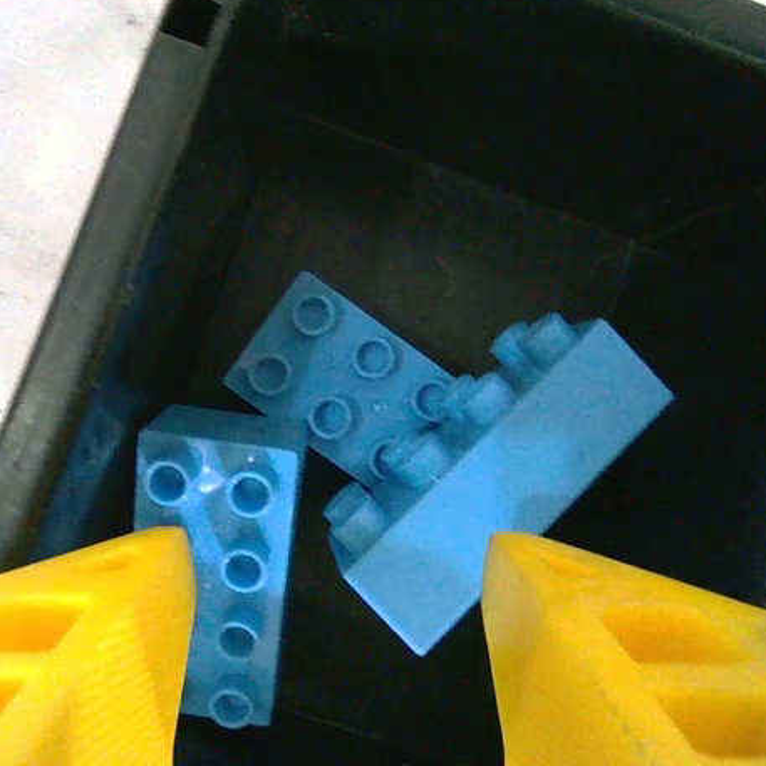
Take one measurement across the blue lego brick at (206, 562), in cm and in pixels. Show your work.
Actual span ≈ 6.2 cm
Endpoints: (188, 712), (226, 413)
Apparent span = √((226 − 188)² + (712 − 413)²) = 301 px
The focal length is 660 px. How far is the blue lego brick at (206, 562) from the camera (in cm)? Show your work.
Distance from the camera = focal length × actual span / apparent span = 660 × 6.2 / 301 = 13.6 cm
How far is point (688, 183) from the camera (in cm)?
13.7
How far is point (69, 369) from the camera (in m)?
0.087
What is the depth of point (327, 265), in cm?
16.7
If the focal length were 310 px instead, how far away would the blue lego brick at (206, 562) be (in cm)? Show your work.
Distance from the camera = focal length × actual span / apparent span = 310 × 6.2 / 301 = 6.4 cm
